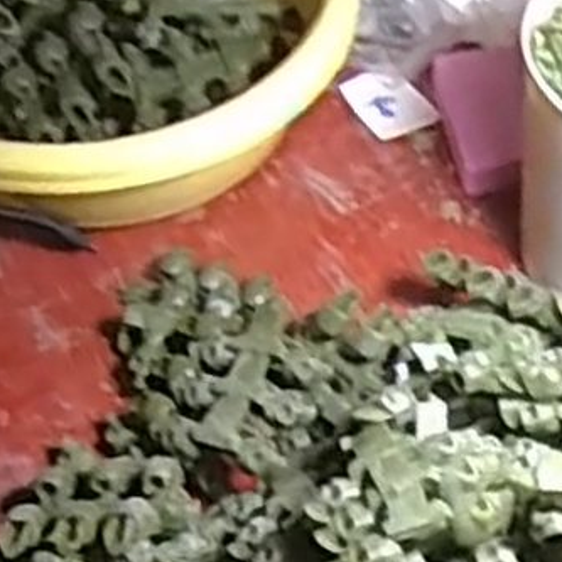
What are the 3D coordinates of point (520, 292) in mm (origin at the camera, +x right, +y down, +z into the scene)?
(92, 5, 465)

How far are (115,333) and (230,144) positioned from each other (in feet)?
0.309

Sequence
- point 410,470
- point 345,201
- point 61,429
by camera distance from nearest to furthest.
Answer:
point 410,470 → point 61,429 → point 345,201

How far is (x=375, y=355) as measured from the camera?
0.454 metres

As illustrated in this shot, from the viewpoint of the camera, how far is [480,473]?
36.1 cm

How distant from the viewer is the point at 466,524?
33.9 centimetres

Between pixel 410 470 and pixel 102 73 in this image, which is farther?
pixel 102 73

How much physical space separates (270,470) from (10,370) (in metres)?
0.137

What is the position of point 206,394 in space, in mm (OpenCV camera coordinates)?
(-28, 42, 455)

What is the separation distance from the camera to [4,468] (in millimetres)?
481

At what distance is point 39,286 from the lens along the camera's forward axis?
536 mm

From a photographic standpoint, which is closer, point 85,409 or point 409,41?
point 85,409

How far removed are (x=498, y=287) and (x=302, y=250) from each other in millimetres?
101

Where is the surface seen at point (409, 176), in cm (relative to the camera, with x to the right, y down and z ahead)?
(6.0, -4.8, 56.4)

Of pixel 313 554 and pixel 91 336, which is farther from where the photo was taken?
pixel 91 336

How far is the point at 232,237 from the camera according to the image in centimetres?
54.6

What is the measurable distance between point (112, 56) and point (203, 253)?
0.313 ft

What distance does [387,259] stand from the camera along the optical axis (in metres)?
0.544

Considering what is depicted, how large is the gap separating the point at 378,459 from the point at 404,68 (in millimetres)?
273

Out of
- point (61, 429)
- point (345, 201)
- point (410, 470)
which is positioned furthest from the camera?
point (345, 201)

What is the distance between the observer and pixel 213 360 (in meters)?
0.465

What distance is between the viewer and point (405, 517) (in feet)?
1.124

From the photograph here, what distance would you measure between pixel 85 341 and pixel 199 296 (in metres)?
0.053
